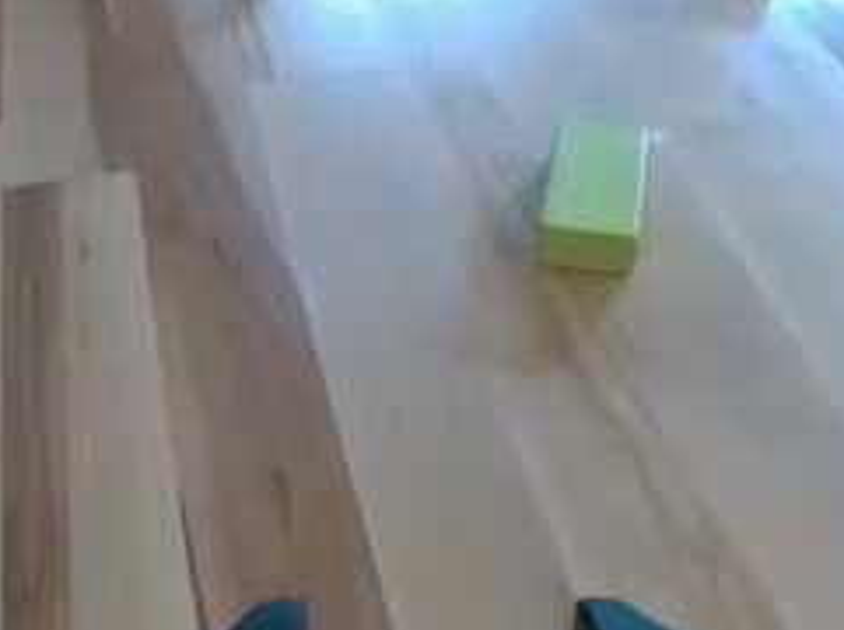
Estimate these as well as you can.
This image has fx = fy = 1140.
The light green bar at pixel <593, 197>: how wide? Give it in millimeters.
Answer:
29 mm
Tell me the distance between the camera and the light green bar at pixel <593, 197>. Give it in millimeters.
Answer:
347 mm
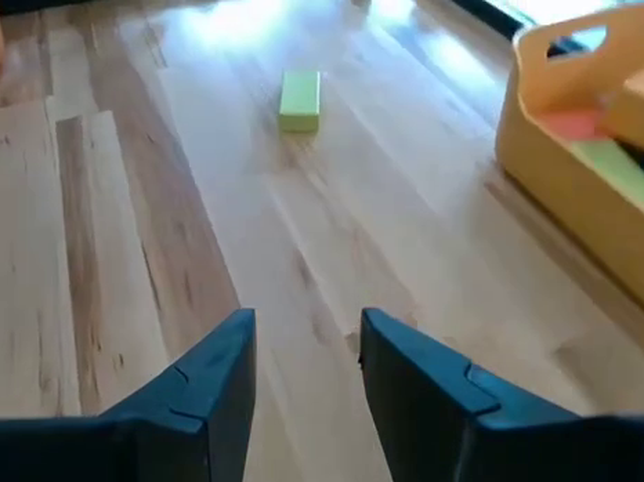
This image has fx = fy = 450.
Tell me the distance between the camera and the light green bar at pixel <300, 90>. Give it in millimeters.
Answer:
348 mm
